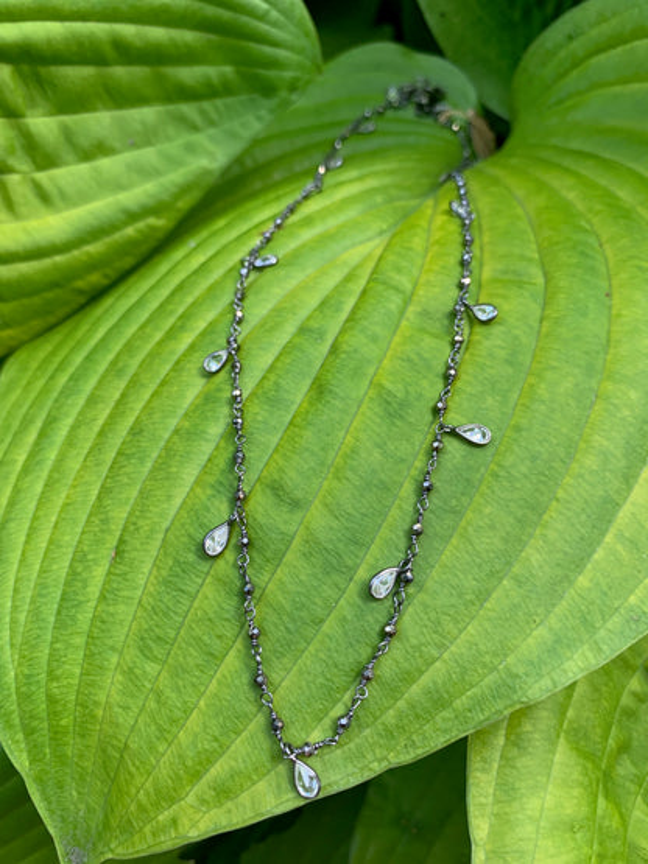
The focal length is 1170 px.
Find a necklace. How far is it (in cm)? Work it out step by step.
Location: (477, 436)
Edges: (296, 785), (402, 87)
Span in the image = √((402 − 296)² + (785 − 87)²) = 706 px
Real span ≈ 18.0 cm
Distance from the camera = focal length × real span / span in the image = 1170 × 18.0 / 706 = 29.8 cm
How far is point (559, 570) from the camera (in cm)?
26.9
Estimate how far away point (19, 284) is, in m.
0.35
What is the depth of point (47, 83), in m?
0.34
